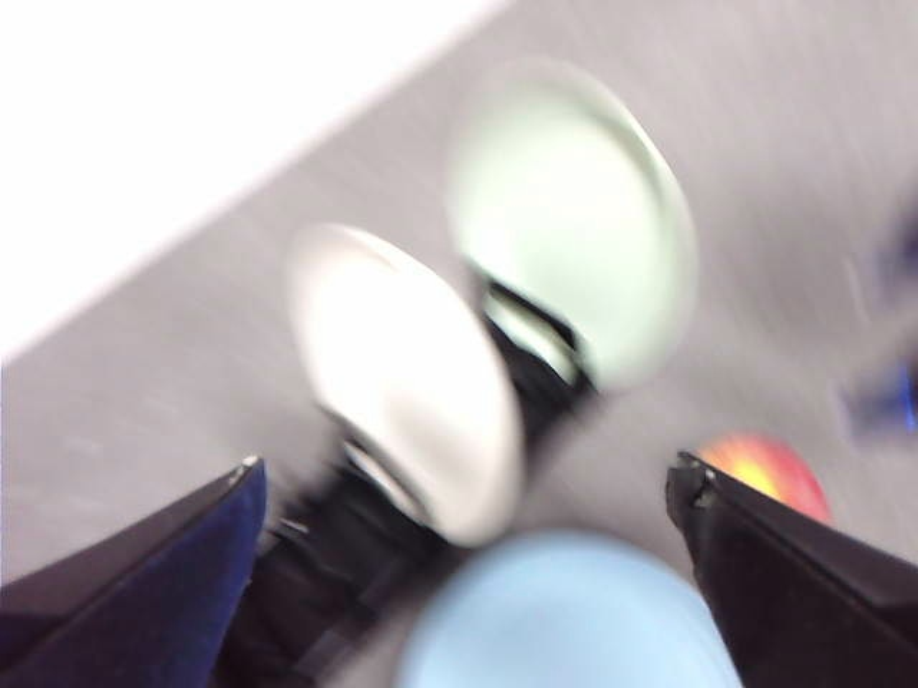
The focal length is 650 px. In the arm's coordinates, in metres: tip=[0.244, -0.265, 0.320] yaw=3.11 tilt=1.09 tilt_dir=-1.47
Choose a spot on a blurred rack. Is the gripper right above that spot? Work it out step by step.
Blurred rack: at (346, 546)
Spot straight below the gripper: below the image
Gap right in the image ~ -0.016 m
Gap up in the image ~ -0.021 m (measured parallel to the ground, though from here the point appears above the landing spot)
Image right, in the arm's axes = (cos(yaw), sin(yaw)) = (cos(3.11), sin(3.11)) = (-1.000, 0.032)
Image up, in the arm's axes = (-sin(yaw), cos(yaw)) = (-0.032, -1.000)
Move = gap right * image right + gap up * image up = -0.016 * (-1.000, 0.032) + (-0.021) * (-0.032, -1.000) = (0.017, 0.020) m
Goal = tip + move = (0.244, -0.265) + (0.017, 0.020) = (0.261, -0.245) m
Length of the move = sqrt(0.017**2 + 0.020**2) = 0.026 m
Lined up (within 0.02 m)? 0.026 >= 0.02, so no
